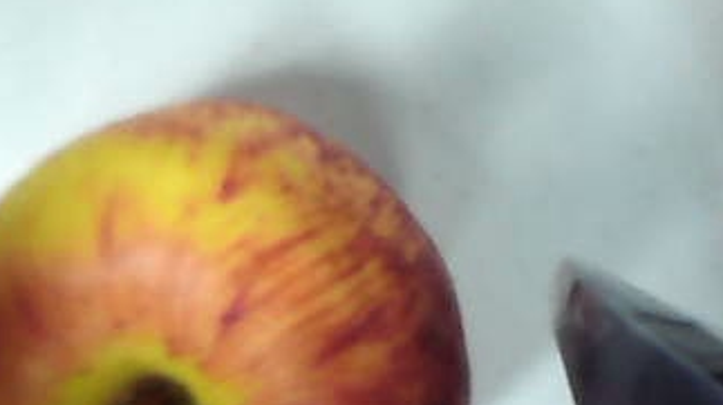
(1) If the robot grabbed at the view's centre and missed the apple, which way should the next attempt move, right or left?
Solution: left
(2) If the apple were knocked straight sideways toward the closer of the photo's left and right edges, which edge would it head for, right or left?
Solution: left
